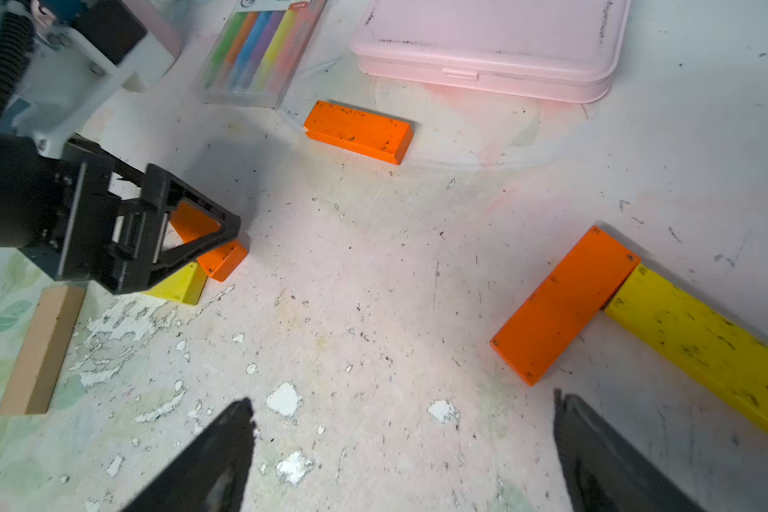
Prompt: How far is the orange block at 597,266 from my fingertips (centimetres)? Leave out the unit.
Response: 15.1

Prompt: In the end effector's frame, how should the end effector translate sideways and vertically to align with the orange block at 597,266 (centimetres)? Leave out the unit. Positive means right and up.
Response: [11.1, -2.5]

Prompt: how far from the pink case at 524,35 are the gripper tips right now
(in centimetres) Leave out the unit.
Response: 24.3

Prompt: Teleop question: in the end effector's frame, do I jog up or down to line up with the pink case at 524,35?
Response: up

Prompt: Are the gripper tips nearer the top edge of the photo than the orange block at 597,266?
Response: no

